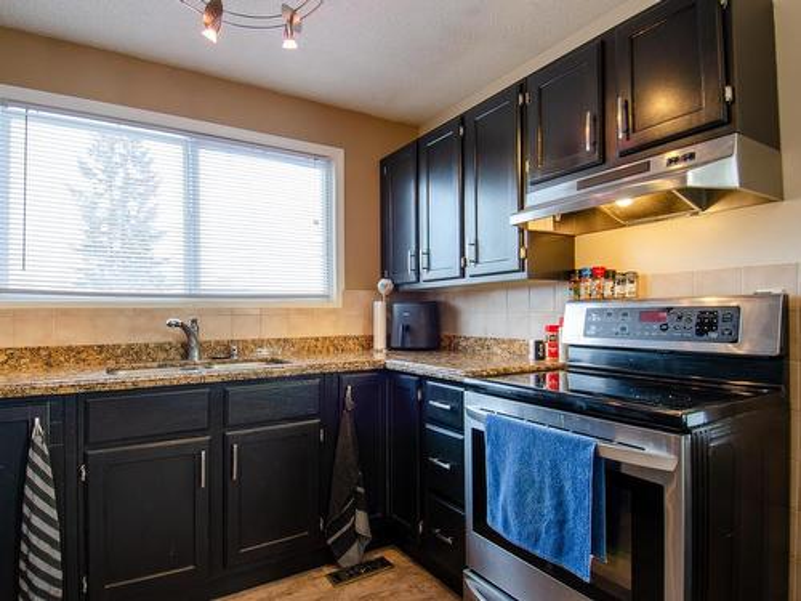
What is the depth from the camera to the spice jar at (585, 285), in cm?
206.6
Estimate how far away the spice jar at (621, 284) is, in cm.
196.6
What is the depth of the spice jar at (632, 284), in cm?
193.8
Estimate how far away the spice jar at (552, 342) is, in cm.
221.4
